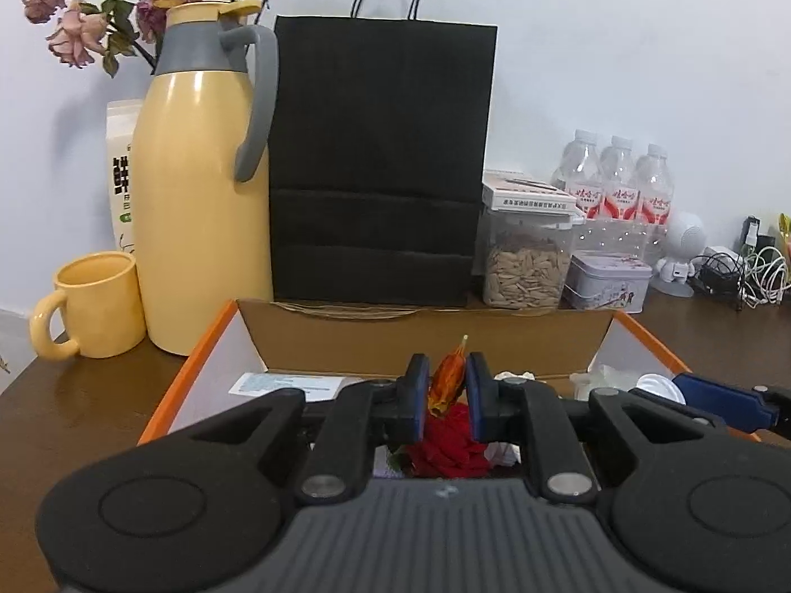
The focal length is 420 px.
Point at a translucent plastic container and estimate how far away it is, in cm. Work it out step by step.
Pixel: (530, 247)
Opposite edges: (486, 258), (569, 264)
Span in pixels = √((569 − 486)² + (264 − 258)²) = 83 px
Actual span ≈ 10.2 cm
Distance from the camera = focal length × actual span / span in pixels = 420 × 10.2 / 83 = 51.6 cm
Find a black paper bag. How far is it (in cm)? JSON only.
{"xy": [380, 125], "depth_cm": 44.3}
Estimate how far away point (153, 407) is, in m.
0.258
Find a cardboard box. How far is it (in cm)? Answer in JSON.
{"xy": [354, 344], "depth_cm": 32.9}
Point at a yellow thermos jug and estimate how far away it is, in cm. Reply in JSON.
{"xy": [201, 133], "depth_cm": 28.5}
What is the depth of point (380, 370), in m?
0.341
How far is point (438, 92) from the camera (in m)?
0.434
